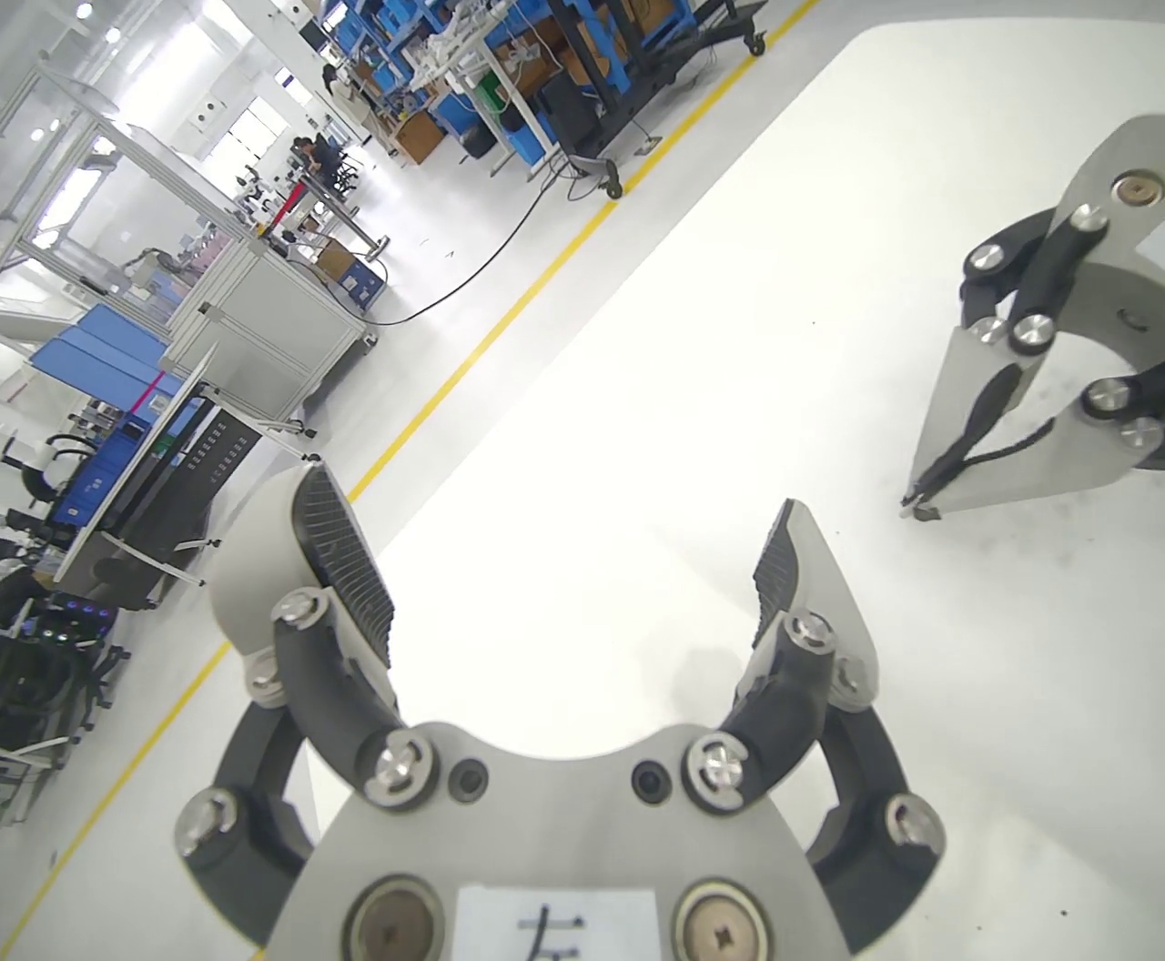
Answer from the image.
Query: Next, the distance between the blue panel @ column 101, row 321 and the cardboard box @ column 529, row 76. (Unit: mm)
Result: It comes to 7380 mm.
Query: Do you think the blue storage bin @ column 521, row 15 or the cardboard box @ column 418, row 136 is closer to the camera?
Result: The blue storage bin is in front.
